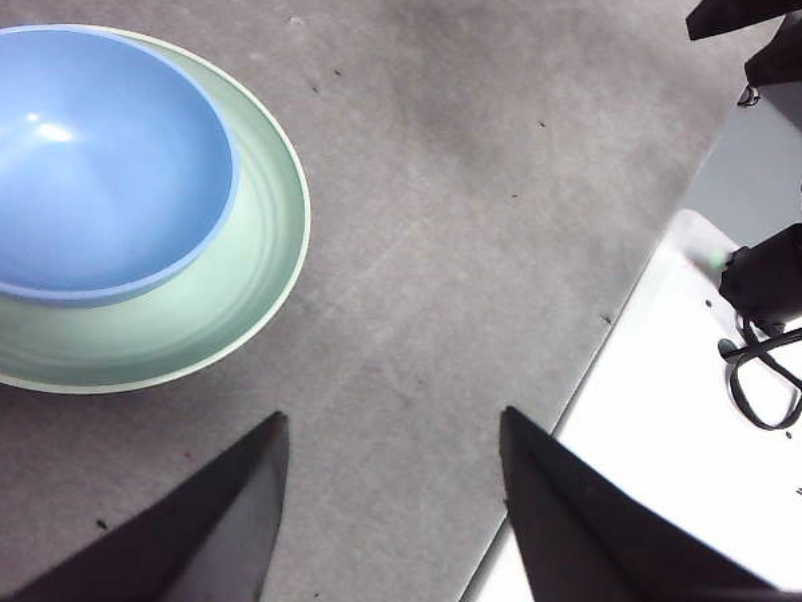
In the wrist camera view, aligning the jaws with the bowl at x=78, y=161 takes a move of 150 millimeters to the left and 24 millimeters up.
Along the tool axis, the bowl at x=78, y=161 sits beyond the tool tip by 184 millimeters.
